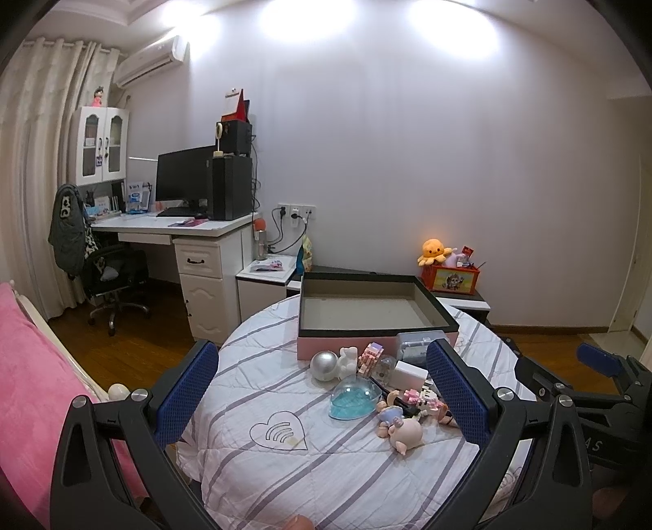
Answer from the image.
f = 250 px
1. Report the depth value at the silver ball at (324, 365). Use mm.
334 millimeters
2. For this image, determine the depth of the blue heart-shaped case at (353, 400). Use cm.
30.4 centimeters
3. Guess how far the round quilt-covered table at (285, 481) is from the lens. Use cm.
18.7 centimeters
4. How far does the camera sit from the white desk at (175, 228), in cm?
116.0 centimeters
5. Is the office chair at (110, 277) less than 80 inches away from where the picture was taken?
yep
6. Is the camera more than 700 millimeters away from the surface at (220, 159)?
yep
